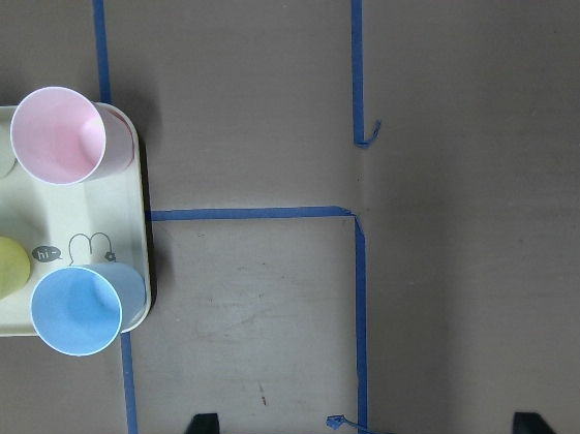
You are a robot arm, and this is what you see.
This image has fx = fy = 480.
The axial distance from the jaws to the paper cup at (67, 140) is 30 centimeters.
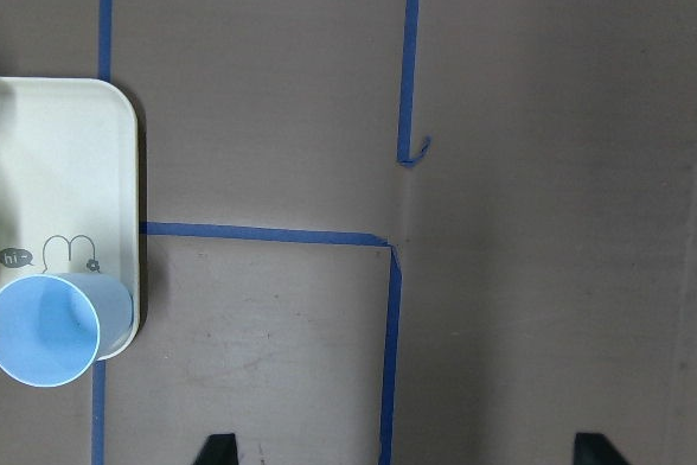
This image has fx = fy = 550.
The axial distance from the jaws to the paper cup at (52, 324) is 26 centimeters.
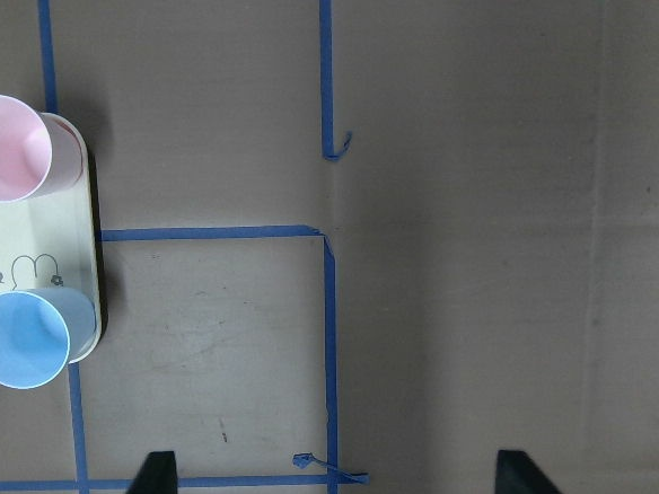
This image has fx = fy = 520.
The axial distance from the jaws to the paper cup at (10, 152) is 30 centimeters.
